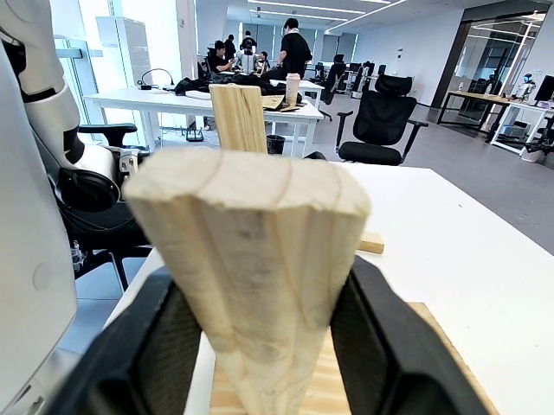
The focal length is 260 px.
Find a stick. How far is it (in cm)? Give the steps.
Position in the image: (237, 263)
Opposite edges: (189, 303), (368, 203)
Apparent span = sqrt((368 - 189)**2 + (303 - 203)**2) = 205 px
Actual span ~ 5.3 cm
Distance = focal length * actual span / apparent span = 260 * 5.3 / 205 = 6.7 cm
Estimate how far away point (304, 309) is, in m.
0.072
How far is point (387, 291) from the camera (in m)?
0.066
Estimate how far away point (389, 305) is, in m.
0.062
